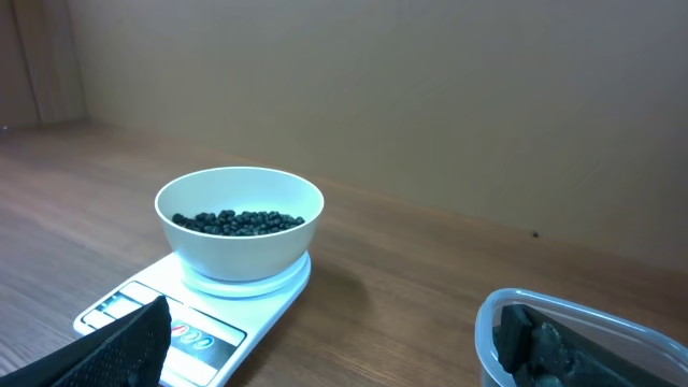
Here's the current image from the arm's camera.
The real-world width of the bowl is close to one hundred thirty-three millimetres.
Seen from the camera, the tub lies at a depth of two hundred sixty millimetres.
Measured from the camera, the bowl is three hundred one millimetres away.
